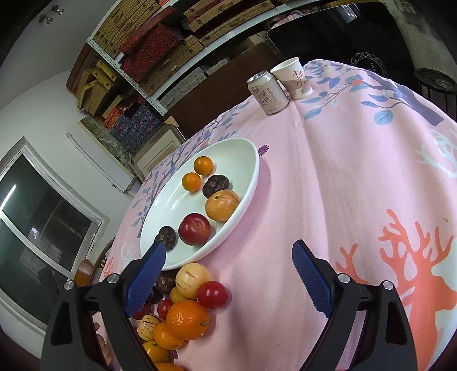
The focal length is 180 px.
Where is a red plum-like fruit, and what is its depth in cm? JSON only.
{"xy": [195, 229], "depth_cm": 20.1}
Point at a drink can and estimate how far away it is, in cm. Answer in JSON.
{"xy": [267, 93], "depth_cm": 31.5}
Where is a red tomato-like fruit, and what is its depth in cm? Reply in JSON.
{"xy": [212, 294], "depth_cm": 14.8}
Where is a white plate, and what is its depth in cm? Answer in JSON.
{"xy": [243, 154], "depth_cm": 28.1}
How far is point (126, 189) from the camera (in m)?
1.425
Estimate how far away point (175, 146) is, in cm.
125.6
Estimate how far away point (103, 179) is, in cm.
124.4
